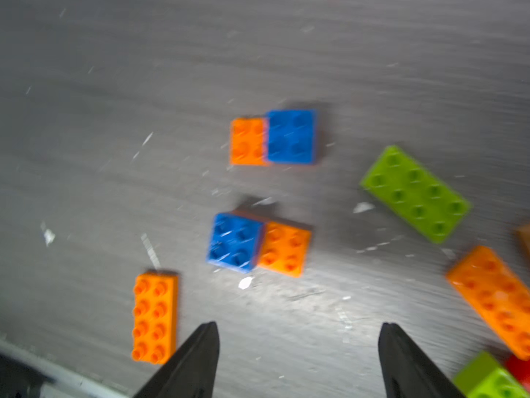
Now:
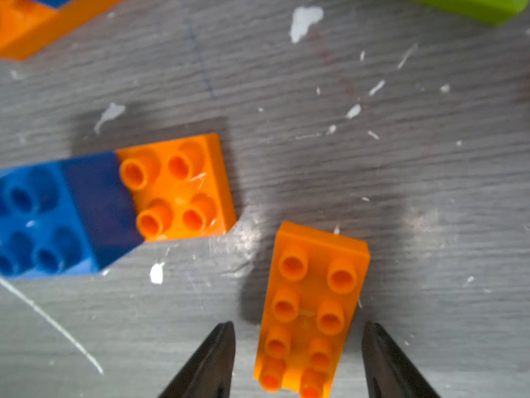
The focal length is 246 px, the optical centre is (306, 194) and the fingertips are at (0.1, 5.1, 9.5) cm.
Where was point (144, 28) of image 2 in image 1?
[297, 179]
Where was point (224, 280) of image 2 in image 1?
[279, 300]
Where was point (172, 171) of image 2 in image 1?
[288, 242]
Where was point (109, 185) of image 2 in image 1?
[263, 237]
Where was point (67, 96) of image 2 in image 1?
[248, 186]
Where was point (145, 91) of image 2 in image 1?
[286, 200]
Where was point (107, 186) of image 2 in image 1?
[260, 237]
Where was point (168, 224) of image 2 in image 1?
[272, 262]
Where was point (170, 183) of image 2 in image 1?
[284, 245]
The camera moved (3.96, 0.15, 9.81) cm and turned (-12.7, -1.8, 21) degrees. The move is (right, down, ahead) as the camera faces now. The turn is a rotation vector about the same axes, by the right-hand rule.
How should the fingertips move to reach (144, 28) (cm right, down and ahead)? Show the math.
Same point in image 1: (297, 179)
Lens distortion: small
Corrected for the turn = (297, 179) rotated by (12.7, 1.8, -21) degrees = (289, 127)
Shift in x = 289 - 144 = 145 px
Pixels from centre = 289 - 306 = -17 px
Depth = (focal length · move right - pixels from centre · move ahead) / shift = (246 · 3.96 - (-17) · 9.81) / 145 = (974.16 - (-166.77)) / 145 = 1140.93 / 145 = 7.9 cm
Right of the camera ≈ -5.2 cm
Down from the camera ≈ -5.0 cm
Offset = (right, down, depth) - fingertips = (-5.2, -5.0, 7.9) - (0.1, 5.1, 9.5) = (-5.3, -10.1, -1.6) cm
Would the fingertips close on that exact spot? no
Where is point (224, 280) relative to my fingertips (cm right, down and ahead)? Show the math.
Same point in image 1: (279, 300)
Lens distortion: small
Corrected for the turn = (279, 300) rotated by (12.7, 1.8, -21) degrees = (316, 242)
Shift in x = 316 - 224 = 92 px
Pixels from centre = 316 - 306 = 10 px
Depth = (focal length · move right - pixels from centre · move ahead) / shift = (246 · 3.96 - 10 · 9.81) / 92 = (974.16 - 98.1) / 92 = 876.06 / 92 = 9.5 cm
Right of the camera ≈ -3.2 cm
Down from the camera ≈ 3.1 cm
Offset = (right, down, depth) - fingertips = (-3.2, 3.1, 9.5) - (0.1, 5.1, 9.5) = (-3.3, -2.0, 0.0) cm
Would the fingertips close on that exact spot? maybe
